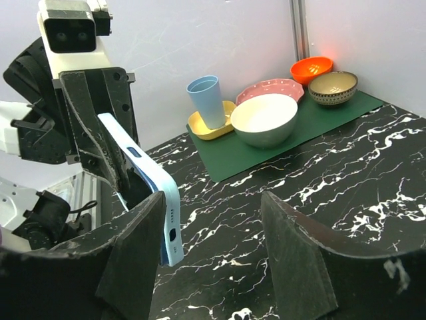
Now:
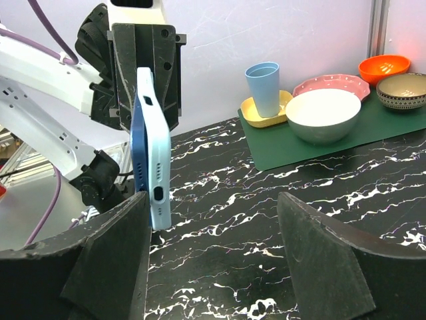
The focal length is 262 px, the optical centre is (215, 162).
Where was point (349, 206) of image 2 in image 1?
[303, 201]
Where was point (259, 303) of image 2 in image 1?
[236, 315]
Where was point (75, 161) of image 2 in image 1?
[14, 209]
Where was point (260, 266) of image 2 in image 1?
[231, 277]
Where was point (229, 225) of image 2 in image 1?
[195, 242]
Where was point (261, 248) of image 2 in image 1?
[229, 259]
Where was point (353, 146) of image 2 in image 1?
[298, 144]
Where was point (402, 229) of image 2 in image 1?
[350, 214]
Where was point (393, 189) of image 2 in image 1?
[337, 178]
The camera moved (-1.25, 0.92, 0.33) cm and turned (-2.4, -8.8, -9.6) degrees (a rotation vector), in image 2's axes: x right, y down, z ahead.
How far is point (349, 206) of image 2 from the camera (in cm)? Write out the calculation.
Same point in image 1: (303, 201)
Lens distortion: small
With the camera's turn undone = (303, 201) rotated by (2.4, 8.8, 9.6) degrees = (342, 210)
Shift in x = 342 - 349 = -7 px, too small to triangulate
Estimated depth: about 45.2 cm
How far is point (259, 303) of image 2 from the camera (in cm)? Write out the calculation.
Same point in image 1: (236, 315)
Lens distortion: small
With the camera's turn undone = (236, 315) rotated by (2.4, 8.8, 9.6) degrees = (251, 308)
Shift in x = 251 - 259 = -8 px, too small to triangulate
Estimated depth: about 37.3 cm
